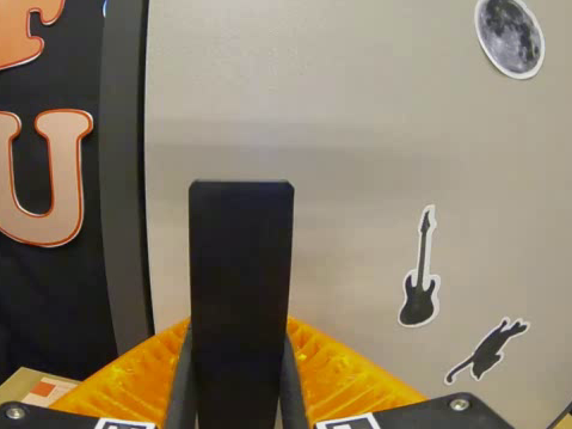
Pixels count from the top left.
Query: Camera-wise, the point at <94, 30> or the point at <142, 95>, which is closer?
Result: point at <142, 95>
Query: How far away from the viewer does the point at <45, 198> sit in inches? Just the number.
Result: 24.1
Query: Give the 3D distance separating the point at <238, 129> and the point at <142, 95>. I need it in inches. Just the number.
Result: 1.6
